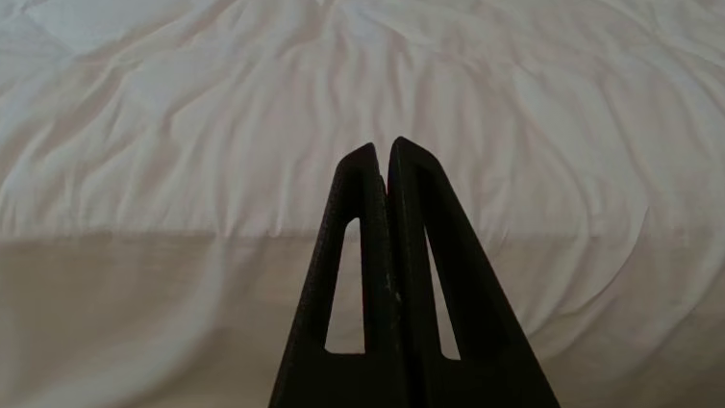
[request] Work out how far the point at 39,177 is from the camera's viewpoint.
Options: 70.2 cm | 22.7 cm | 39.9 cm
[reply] 39.9 cm
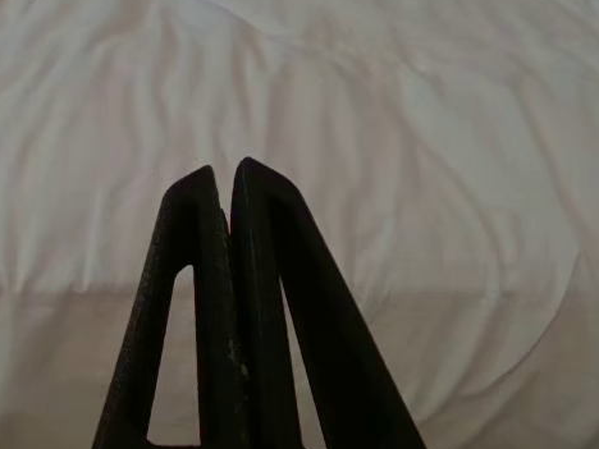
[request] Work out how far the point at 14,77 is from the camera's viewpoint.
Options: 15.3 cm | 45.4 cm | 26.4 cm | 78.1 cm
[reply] 45.4 cm
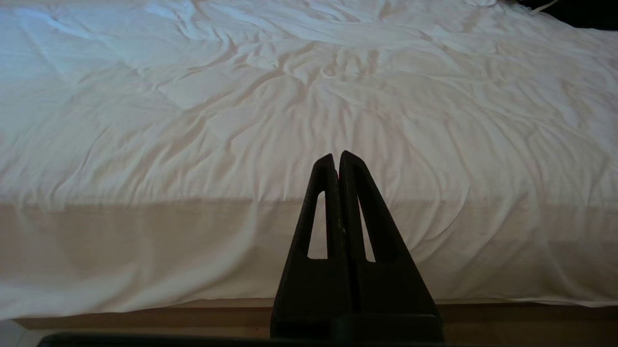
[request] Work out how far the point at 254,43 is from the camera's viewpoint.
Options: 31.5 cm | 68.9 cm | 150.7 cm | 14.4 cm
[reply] 68.9 cm
